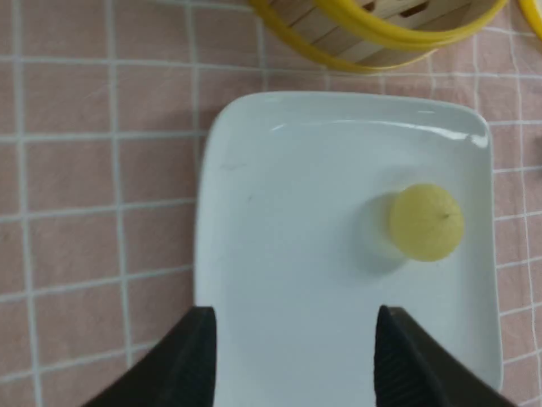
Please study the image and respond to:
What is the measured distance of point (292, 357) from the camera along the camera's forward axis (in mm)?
330

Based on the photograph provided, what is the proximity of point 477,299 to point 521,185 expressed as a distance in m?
0.115

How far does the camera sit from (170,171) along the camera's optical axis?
30.2cm

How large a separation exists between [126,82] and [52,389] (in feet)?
0.563

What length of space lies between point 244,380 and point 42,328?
121 mm

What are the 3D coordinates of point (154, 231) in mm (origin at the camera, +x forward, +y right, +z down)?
(297, -67, 16)

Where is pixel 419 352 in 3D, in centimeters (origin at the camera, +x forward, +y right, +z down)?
(9.4, 2.7, 2.7)

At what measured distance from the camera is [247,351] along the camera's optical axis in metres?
0.316

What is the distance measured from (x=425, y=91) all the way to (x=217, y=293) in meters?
0.225

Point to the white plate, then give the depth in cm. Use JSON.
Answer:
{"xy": [280, 226], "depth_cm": 33.0}

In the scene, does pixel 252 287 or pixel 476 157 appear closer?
pixel 252 287

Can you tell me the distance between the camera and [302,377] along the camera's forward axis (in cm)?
33.2

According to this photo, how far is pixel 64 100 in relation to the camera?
277 millimetres

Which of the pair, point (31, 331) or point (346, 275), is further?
point (346, 275)

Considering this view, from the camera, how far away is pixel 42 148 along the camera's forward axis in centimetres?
27.2

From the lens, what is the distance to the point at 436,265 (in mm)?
387

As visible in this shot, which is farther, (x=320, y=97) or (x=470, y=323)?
(x=470, y=323)

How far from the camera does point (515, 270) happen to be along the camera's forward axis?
43.2 cm
